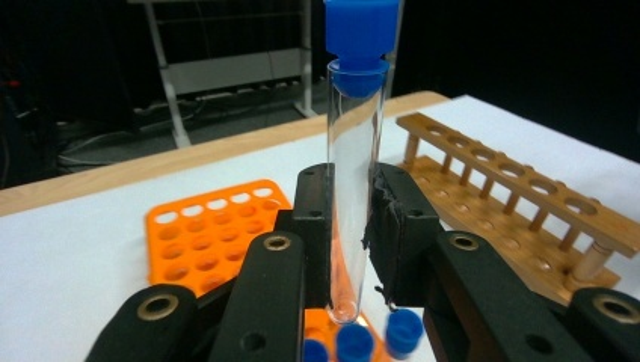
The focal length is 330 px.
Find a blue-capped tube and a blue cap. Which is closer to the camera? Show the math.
Blue-capped tube: at (361, 18), depth ≈ 5.6 cm
Blue cap: at (405, 328), depth ≈ 14.3 cm
Depths: 5.6 < 14.3
Closer to the camera: blue-capped tube
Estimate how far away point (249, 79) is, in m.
1.795
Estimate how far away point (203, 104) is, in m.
2.077
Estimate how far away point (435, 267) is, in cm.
7.1
